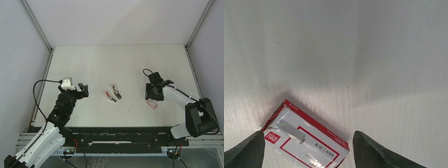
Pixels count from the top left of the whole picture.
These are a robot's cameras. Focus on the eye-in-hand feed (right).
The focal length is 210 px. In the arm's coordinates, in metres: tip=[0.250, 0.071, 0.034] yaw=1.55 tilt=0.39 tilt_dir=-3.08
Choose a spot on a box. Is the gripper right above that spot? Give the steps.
Box: at (318, 147)
Spot straight below the gripper: (309, 124)
Offset right in the picture ≈ 0.007 m
Offset up in the picture ≈ -0.019 m
Picture right, in the arm's axes = (cos(yaw), sin(yaw)) = (cos(1.55), sin(1.55)) = (0.021, 1.000)
Picture up, in the arm's axes = (-sin(yaw), cos(yaw)) = (-1.000, 0.021)
Move = offset right × picture right + offset up × picture up = 0.007 × (0.021, 1.000) + (-0.019) × (-1.000, 0.021) = (0.019, 0.007) m
Target = tip + move = (0.250, 0.071) + (0.019, 0.007) = (0.269, 0.078) m
Length of the move = √(0.019² + 0.007²) = 0.02025 m
Lined up (within 0.02 m)? 0.02025 ≥ 0.02, so no
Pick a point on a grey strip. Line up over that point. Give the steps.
Grey strip: at (292, 131)
Spot straight below the gripper: (309, 124)
Offset right in the picture ≈ -0.013 m
Offset up in the picture ≈ -0.004 m
Picture right, in the arm's axes = (cos(yaw), sin(yaw)) = (cos(1.55), sin(1.55)) = (0.021, 1.000)
Picture up, in the arm's axes = (-sin(yaw), cos(yaw)) = (-1.000, 0.021)
Move = offset right × picture right + offset up × picture up = -0.013 × (0.021, 1.000) + (-0.004) × (-1.000, 0.021) = (0.004, -0.013) m
Target = tip + move = (0.250, 0.071) + (0.004, -0.013) = (0.254, 0.058) m
Length of the move = √(0.004² + (-0.013)²) = 0.014 m
Already lined up (within 0.02 m)? 0.014 < 0.02, so yes
